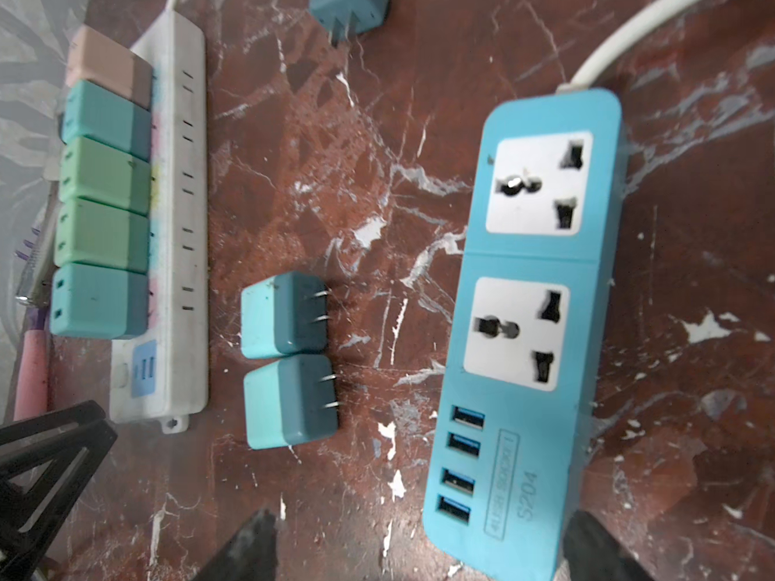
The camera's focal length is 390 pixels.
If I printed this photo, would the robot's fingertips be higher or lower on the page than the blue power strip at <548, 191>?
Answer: Lower.
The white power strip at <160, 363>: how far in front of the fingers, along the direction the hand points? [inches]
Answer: ~6.0 in.
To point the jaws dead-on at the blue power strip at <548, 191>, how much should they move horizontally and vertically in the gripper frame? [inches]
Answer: Right: 1.8 in, up: 2.3 in.
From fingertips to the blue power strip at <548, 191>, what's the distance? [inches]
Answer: ~4.3 in.
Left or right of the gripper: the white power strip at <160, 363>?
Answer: Left.
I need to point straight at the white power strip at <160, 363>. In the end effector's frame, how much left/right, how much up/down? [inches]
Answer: Left: 6.8 in, down: 2.4 in.
